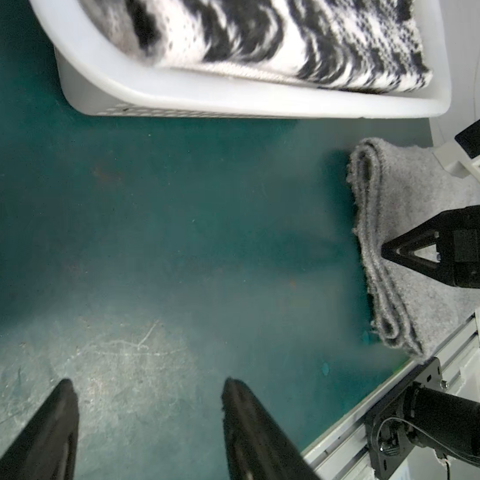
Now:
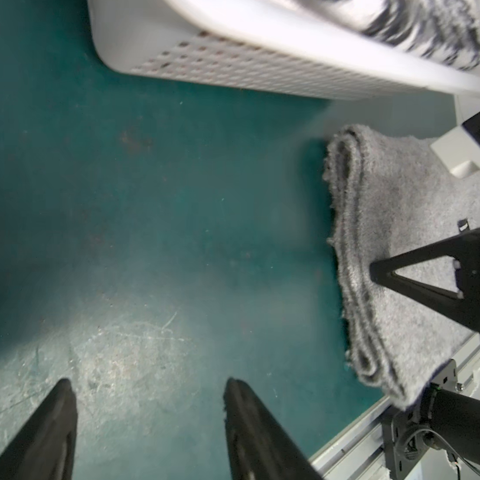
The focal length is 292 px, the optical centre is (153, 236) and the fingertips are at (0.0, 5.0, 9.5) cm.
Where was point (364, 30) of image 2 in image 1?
[294, 75]
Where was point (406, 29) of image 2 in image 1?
[338, 69]
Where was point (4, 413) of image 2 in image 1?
out of view
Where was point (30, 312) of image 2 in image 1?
[12, 338]
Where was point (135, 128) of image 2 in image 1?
[106, 162]
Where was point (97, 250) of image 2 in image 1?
[73, 276]
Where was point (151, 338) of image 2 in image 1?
[128, 355]
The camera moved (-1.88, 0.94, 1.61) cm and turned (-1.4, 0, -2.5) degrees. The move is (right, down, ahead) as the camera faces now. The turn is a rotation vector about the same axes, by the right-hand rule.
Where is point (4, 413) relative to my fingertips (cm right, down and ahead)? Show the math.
Same point in image 1: out of view, so can't triangulate
Depth ≈ 14.0 cm
Right of the camera ≈ -7.2 cm
Down from the camera ≈ 8.0 cm
Offset = (right, down, depth) − fingertips = (-7.2, 8.0, 14.0) − (0.0, 5.0, 9.5) = (-7.2, 3.0, 4.5) cm
If I closed now, would that point be between the fingertips? no
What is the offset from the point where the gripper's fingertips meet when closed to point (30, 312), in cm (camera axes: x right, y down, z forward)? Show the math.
Same point in image 1: (12, 338)
Lens distortion: small
Without the rotation = (12, 338) rotated by (1.4, 0, 2.5) degrees = (9, 324)
Disparity in x = 9 − 30 = -21 px
Pixels from centre = 9 − 153 = -144 px
Depth = (focal length × move right − pixels from centre × move ahead) / disparity = (292 × (-1.88) − (-144) × 1.61) / (-21) = (-548.96 − (-231.84)) / (-21) = -317.12 / (-21) = 15.1 cm
Right of the camera ≈ -6.4 cm
Down from the camera ≈ 3.7 cm
Offset = (right, down, depth) − fingertips = (-6.4, 3.7, 15.1) − (0.0, 5.0, 9.5) = (-6.4, -1.3, 5.6) cm
If I closed now, would that point be between the fingertips? no
